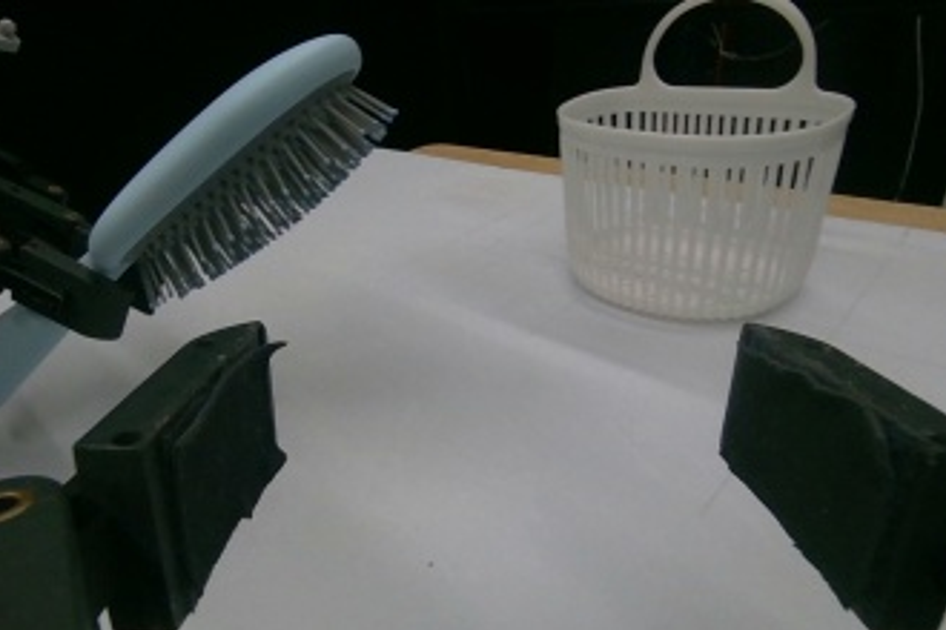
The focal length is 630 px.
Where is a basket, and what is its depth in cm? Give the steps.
Pixel: (700, 164)
Edges: (563, 160), (835, 160)
Apparent size = 835 − 563 = 272 px
Real size ≈ 12.3 cm
Depth = focal length × real size ÷ apparent size = 630 × 12.3 ÷ 272 = 28.5 cm
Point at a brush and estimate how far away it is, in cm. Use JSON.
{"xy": [279, 138], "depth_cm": 19.9}
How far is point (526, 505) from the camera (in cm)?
22.4
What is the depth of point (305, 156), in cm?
20.8
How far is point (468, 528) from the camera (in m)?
0.22
